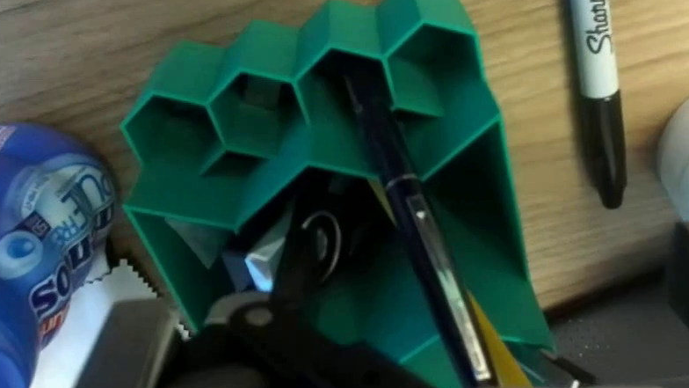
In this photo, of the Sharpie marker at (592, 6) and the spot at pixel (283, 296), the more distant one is the Sharpie marker at (592, 6).
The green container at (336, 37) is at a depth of 17.4cm.
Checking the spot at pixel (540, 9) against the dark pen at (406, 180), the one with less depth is the dark pen at (406, 180).
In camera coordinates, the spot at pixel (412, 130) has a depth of 18.7cm.
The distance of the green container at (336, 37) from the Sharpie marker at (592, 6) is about 8.3cm.
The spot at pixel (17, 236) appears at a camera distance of 18.1cm.
